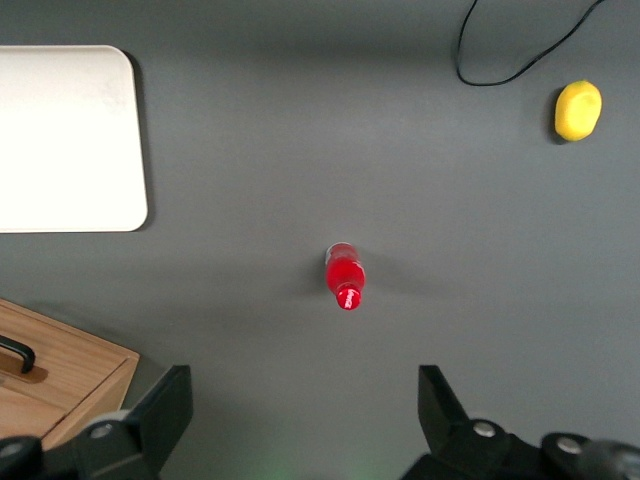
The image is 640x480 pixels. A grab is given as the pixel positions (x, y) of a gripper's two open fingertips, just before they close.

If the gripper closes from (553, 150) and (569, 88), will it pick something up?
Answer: No

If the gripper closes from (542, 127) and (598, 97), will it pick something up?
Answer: Yes

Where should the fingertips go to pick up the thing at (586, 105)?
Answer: [[564, 143], [575, 80]]

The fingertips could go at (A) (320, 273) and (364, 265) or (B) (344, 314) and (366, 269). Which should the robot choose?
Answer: B

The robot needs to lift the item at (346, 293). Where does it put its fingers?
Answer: [[324, 290], [367, 281]]

